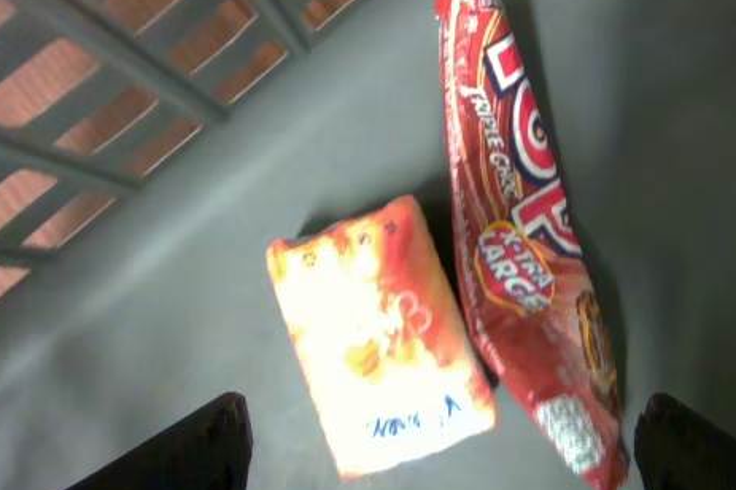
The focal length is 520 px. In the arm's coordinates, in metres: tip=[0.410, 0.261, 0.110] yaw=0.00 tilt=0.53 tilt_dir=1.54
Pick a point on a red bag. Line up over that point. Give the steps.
Red bag: pixel (536, 325)
Where the gripper would land: (436, 370)
Gap right in the image ≈ 0.030 m
Gap up in the image ≈ 0.013 m
Image right, in the arm's axes = (cos(yaw), sin(yaw)) = (cos(0.00), sin(0.00)) = (1.000, 0.000)
Image up, in the arm's axes = (-sin(yaw), cos(yaw)) = (0.000, 1.000)
Move = gap right × image right + gap up × image up = 0.030 × (1.000, 0.000) + 0.013 × (0.000, 1.000) = (0.030, 0.013) m
Target = tip + move = (0.410, 0.261) + (0.030, 0.013) = (0.440, 0.274) m
Distance to move = √(0.030² + 0.013²) = 0.033 m
Already lined up (within 0.02 m)? 0.033 ≥ 0.02, so no
